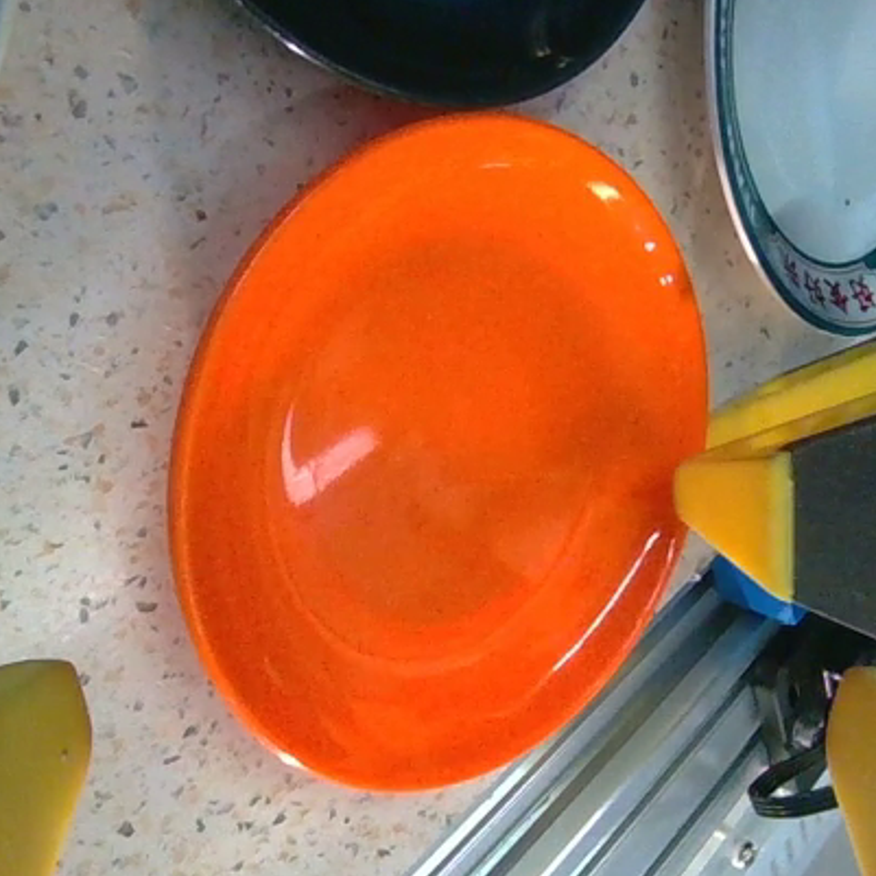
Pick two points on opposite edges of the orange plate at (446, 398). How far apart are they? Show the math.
True span ≈ 14.4 cm
Edges: (366, 788), (506, 116)
Span in the image = √((506 - 366)² + (788 - 116)²) = 686 px
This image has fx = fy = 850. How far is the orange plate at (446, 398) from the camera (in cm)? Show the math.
Depth = focal length · true span / span in the image = 850 · 14.4 / 686 = 17.8 cm
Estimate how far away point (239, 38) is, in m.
0.158
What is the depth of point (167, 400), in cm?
16.1
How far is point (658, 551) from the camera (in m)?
0.232
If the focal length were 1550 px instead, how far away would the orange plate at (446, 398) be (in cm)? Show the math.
Depth = focal length · true span / span in the image = 1550 · 14.4 / 686 = 32.5 cm
